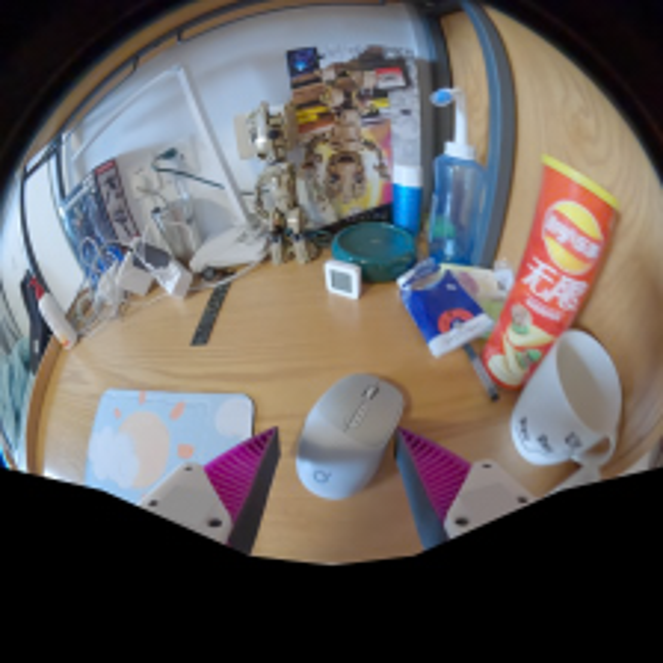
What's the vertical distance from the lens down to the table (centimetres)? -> 21.1
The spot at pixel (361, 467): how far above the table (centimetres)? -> 3.4
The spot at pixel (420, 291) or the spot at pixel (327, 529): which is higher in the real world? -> spot at pixel (420, 291)
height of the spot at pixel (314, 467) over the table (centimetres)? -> 3.4
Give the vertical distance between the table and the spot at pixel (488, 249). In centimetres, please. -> 5.0
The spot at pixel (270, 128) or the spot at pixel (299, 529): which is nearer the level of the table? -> spot at pixel (299, 529)
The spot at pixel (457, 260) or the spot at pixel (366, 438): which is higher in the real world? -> spot at pixel (366, 438)
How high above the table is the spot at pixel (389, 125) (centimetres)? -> 19.7
